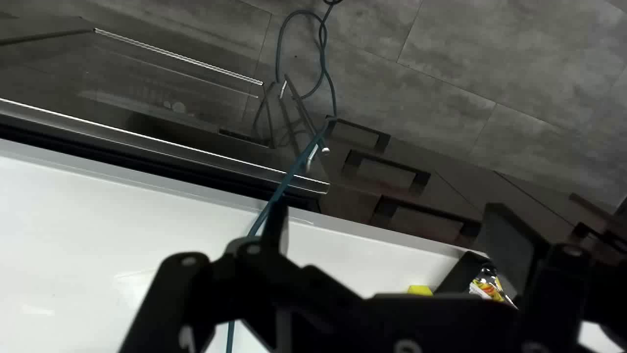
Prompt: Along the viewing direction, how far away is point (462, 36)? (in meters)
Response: roughly 1.520 m

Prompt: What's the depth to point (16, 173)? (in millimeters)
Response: roughly 392 mm

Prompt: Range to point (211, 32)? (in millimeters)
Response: roughly 1381 mm

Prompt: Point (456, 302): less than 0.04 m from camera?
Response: no

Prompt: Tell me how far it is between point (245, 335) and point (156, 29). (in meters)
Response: roughly 1.238 m

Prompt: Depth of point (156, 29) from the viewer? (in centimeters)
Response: roughly 134.7 cm

